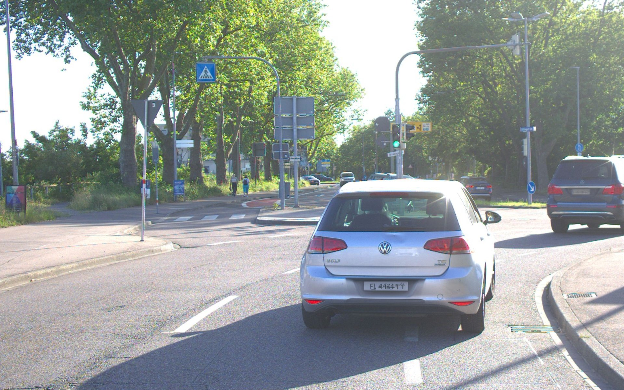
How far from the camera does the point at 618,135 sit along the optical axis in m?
77.9

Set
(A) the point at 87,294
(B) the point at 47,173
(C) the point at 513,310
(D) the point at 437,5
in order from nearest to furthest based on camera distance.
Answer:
(C) the point at 513,310, (A) the point at 87,294, (B) the point at 47,173, (D) the point at 437,5

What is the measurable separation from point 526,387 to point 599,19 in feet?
234

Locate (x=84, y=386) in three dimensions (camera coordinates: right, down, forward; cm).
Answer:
(-164, 141, 808)

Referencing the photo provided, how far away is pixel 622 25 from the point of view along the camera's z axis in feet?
246

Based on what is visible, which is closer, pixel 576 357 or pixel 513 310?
pixel 576 357

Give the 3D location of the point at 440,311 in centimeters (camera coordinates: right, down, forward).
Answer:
(113, 103, 962)

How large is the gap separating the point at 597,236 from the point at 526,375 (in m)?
18.3

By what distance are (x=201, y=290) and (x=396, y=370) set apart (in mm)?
6300

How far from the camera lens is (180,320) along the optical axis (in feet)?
38.6

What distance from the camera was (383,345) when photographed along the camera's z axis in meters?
9.97

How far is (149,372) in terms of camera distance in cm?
854

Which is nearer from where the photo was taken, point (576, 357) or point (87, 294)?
point (576, 357)

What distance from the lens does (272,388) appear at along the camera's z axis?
8016 millimetres

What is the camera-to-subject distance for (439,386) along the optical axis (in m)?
8.09

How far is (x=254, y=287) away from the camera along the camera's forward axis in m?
14.8

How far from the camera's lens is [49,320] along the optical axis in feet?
38.7

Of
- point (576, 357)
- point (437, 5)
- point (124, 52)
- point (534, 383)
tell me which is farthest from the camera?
point (437, 5)

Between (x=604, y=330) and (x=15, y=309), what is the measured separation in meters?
6.86

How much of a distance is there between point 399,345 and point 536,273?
23.4 ft

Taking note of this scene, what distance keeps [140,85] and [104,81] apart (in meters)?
2.05

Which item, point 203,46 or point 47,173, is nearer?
point 203,46

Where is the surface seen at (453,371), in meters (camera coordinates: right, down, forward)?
(1.12, 1.41, 8.70)
